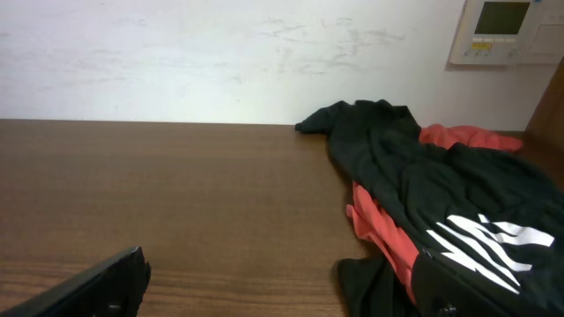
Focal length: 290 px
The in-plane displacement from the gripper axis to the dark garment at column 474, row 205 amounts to 23.2 centimetres right and 12.1 centimetres down.
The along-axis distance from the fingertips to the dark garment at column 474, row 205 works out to 21.4 centimetres.
